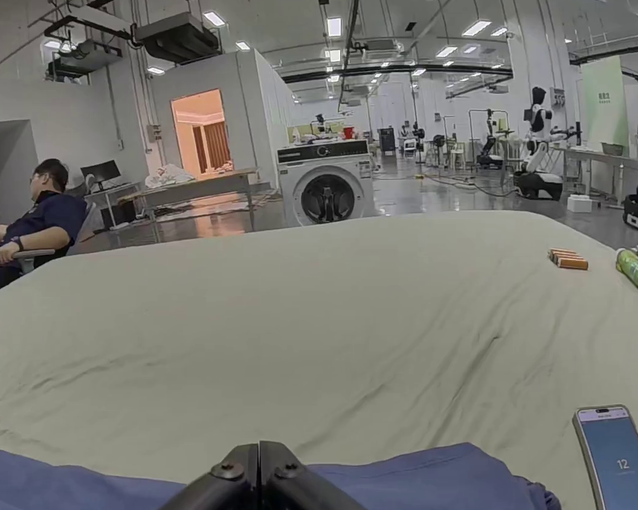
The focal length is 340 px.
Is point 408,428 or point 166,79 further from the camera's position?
point 166,79

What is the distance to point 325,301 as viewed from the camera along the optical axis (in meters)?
0.599

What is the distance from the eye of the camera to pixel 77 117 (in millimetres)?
5123

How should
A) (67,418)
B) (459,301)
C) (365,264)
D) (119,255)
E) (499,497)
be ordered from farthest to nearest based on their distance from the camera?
(119,255) > (365,264) > (459,301) > (67,418) > (499,497)

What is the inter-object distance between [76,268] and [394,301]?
1.096m

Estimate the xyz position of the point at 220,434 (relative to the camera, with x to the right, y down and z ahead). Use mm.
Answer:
(-100, 189, 317)

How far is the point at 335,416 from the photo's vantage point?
33.6 cm

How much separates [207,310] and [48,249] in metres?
1.205

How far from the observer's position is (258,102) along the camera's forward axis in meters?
6.619

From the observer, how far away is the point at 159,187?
7.396 ft

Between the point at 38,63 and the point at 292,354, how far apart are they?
24.860 ft

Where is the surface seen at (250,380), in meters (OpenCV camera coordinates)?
(-0.084, 0.157, 0.404)

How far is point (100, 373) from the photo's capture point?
0.424 m

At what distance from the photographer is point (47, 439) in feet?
0.940

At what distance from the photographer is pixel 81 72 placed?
518.5cm

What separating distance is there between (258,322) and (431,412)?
0.319 metres

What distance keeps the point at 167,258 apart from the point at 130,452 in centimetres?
77.2

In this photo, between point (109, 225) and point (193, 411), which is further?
point (109, 225)

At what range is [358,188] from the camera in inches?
87.77

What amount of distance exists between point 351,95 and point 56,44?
638.8 cm

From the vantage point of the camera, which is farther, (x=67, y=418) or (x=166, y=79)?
(x=166, y=79)

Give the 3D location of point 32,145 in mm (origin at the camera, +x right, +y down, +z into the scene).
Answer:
(-4546, -1998, 4137)

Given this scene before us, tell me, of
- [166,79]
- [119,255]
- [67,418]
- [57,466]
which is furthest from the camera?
[166,79]
